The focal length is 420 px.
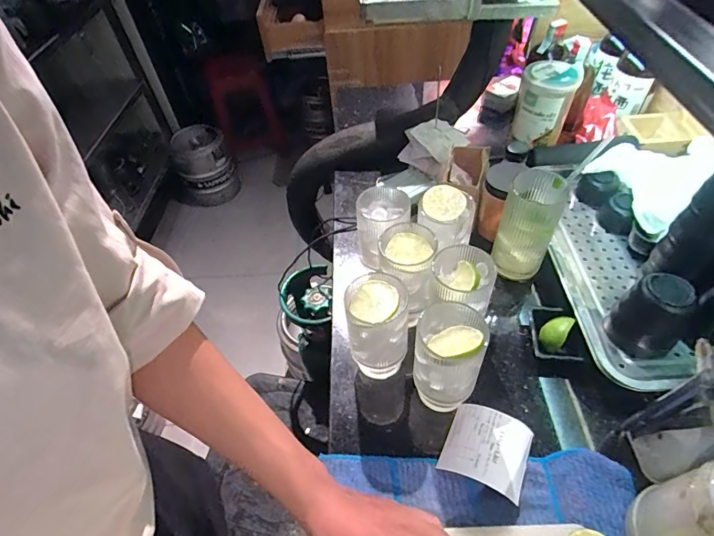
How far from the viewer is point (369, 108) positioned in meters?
0.88

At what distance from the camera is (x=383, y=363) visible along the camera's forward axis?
0.47 metres

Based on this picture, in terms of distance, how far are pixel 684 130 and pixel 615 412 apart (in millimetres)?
486

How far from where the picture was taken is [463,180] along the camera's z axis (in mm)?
623

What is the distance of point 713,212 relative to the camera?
0.43 m

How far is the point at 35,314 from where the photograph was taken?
215 millimetres

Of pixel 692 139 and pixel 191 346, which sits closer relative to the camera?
pixel 191 346

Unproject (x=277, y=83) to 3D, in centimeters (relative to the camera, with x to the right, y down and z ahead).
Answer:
(-35.0, -81.5, 185.5)

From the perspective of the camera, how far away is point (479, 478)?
0.41 m

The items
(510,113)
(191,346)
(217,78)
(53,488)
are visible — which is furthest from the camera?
(217,78)

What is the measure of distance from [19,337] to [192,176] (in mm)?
1612

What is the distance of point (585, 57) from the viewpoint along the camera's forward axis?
707 mm

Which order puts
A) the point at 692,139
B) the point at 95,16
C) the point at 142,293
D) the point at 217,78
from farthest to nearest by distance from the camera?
the point at 217,78, the point at 95,16, the point at 692,139, the point at 142,293

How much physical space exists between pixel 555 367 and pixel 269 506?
21.77 inches

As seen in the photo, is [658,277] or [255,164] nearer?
[658,277]

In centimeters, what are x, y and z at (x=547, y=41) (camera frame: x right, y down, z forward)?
(33.3, -39.7, 73.4)

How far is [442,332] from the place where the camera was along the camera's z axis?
0.42 meters

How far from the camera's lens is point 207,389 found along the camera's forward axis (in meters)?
0.36

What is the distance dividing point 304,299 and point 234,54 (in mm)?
1540

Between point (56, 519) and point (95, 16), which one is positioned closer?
point (56, 519)

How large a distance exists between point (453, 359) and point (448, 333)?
1.70 inches

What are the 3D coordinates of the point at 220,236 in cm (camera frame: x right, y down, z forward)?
(-54.8, -12.5, 167.8)

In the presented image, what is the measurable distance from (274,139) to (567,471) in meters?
1.79
